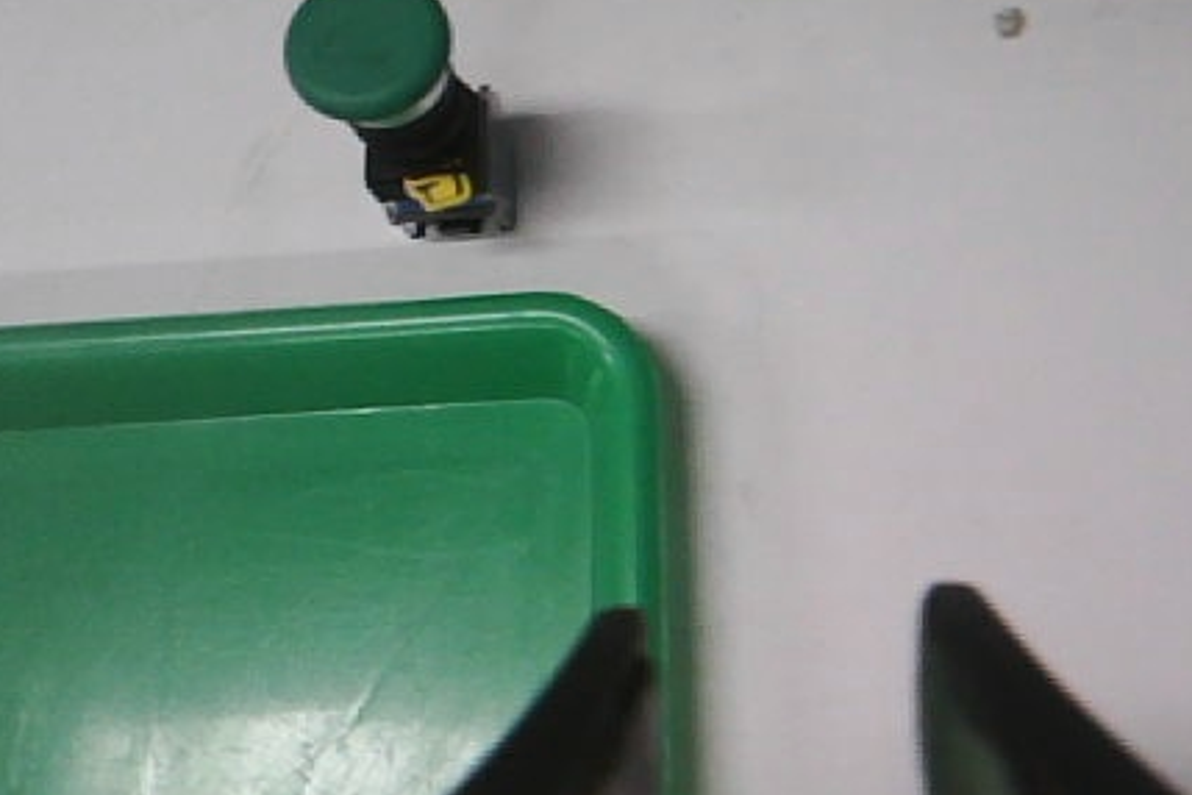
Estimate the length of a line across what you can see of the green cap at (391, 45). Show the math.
Actual span ≈ 3.6 cm
Edges: (287, 45), (448, 45)
Span in the image = 448 - 287 = 161 px
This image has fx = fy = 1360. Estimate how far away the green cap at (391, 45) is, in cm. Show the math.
Distance = focal length × actual span / span in the image = 1360 × 3.6 / 161 = 30.4 cm
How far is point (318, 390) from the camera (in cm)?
35.4
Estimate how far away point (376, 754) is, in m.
0.329
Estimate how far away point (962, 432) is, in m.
0.350
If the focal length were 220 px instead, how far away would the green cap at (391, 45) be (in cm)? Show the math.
Distance = focal length × actual span / span in the image = 220 × 3.6 / 161 = 4.9 cm
